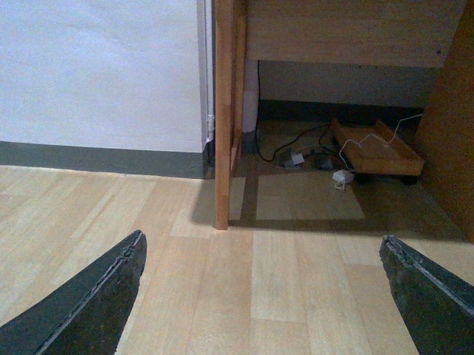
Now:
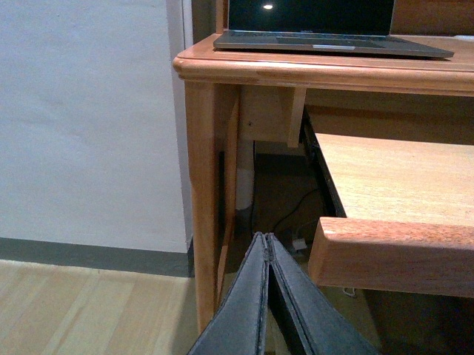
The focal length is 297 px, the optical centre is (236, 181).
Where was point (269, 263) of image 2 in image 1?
on the gripper
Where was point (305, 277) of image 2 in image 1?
on the gripper
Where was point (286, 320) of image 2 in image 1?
on the gripper
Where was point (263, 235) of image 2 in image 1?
on the gripper
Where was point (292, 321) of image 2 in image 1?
on the gripper
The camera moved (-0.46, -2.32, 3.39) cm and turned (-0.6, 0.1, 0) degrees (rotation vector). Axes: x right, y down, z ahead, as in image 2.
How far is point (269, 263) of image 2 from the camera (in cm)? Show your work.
Match in image 1: it moves with the camera, so can't triangulate
Depth by eye ≈ 8.2 cm
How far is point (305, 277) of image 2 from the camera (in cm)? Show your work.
Match in image 1: it moves with the camera, so can't triangulate
Depth by eye ≈ 7.7 cm
